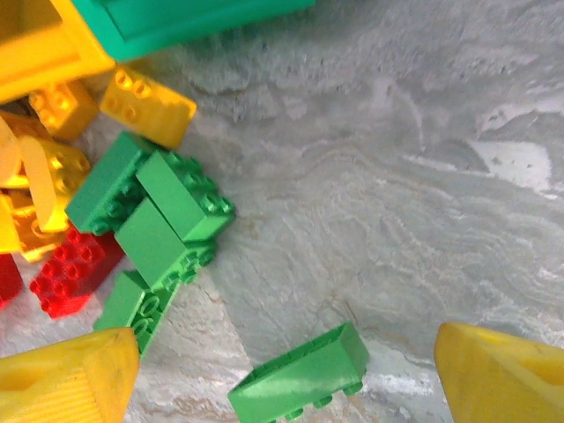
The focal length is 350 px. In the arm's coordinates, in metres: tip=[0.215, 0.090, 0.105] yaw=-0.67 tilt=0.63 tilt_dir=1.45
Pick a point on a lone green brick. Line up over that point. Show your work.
Lone green brick: at (300, 374)
Going straight down, the gripper lands at: (348, 294)
Gap right in the image ≈ -0.017 m
Gap up in the image ≈ -0.031 m
Image right, in the arm's axes = (cos(yaw), sin(yaw)) = (cos(-0.67), sin(-0.67)) = (0.784, -0.621)
Image up, in the arm's axes = (-sin(yaw), cos(yaw)) = (0.621, 0.784)
Move = gap right × image right + gap up × image up = -0.017 × (0.784, -0.621) + (-0.031) × (0.621, 0.784) = (-0.033, -0.014) m
New position = tip + move = (0.215, 0.090) + (-0.033, -0.014) = (0.182, 0.076) m
Distance to move = √((-0.033)² + (-0.014)²) = 0.036 m
Lined up already (within 0.02 m)? 0.036 ≥ 0.02, so no
